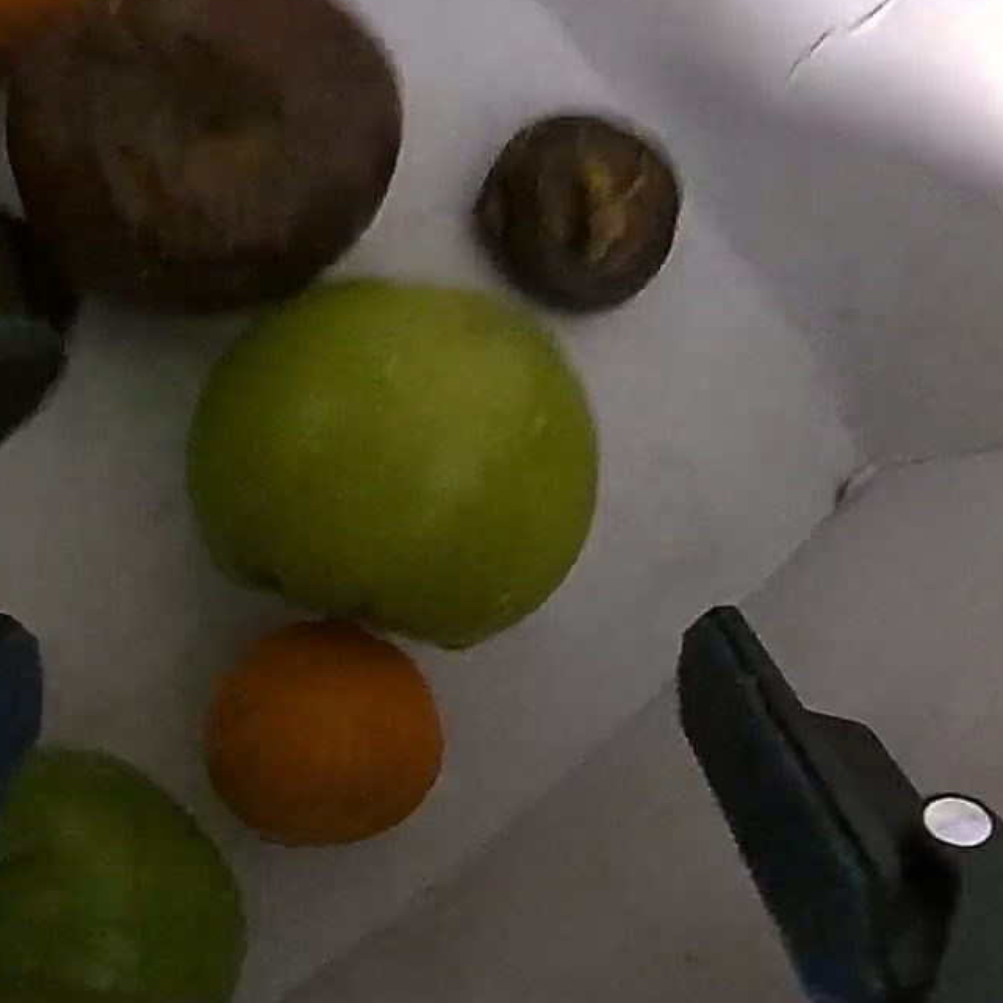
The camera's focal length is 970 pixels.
**Suppose the image is mirrored top-to-bottom; is the dark fruit near x=207, y=132 then positioned lower in it than the green apple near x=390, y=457?
a) yes
b) no**
a)

**Which word wrongly describes where the dark fruit near x=207, y=132 is relative to the green apple, right or left?
a) right
b) left**
a)

**Gust hitting the orange near x=321, y=733 on its outward-facing side: would it move right or left in the photo?
a) left
b) right**
b)

